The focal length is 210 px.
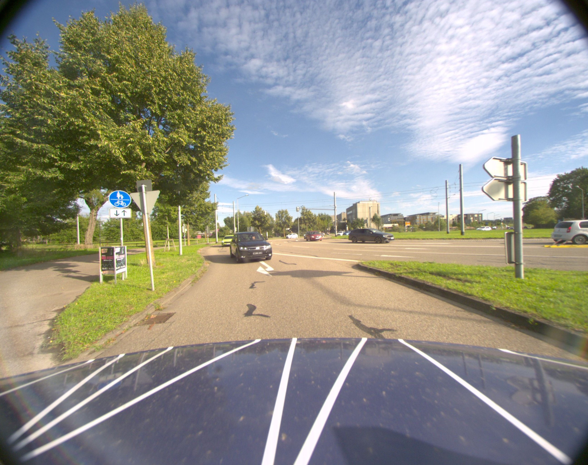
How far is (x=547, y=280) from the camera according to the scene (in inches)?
202

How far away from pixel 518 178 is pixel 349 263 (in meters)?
6.27

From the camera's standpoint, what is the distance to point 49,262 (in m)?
13.5

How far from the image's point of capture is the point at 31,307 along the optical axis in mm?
5209

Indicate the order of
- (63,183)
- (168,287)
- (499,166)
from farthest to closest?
(63,183)
(168,287)
(499,166)

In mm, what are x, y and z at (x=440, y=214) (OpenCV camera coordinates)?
(54122, -7553, 76857)

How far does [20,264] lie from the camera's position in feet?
38.0

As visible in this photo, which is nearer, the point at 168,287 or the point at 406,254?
the point at 168,287

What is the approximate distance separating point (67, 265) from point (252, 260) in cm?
1170

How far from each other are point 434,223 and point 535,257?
81.6m

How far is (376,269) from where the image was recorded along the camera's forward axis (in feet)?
24.6

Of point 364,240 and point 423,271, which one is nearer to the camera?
point 423,271

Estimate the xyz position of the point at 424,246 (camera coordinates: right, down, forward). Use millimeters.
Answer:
(9607, 867, 15360)

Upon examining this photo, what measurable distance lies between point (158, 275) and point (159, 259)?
6.66m

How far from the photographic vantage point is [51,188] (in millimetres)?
7551

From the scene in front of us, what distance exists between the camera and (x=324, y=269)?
883 centimetres

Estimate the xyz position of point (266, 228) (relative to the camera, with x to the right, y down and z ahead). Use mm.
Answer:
(-9903, -2085, 70738)

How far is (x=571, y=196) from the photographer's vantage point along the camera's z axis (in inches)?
2184

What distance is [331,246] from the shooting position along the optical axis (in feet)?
62.4

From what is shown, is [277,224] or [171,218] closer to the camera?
[171,218]

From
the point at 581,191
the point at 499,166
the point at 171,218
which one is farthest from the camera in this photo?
the point at 581,191

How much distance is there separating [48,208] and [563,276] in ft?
86.1

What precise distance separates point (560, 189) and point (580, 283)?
10588cm
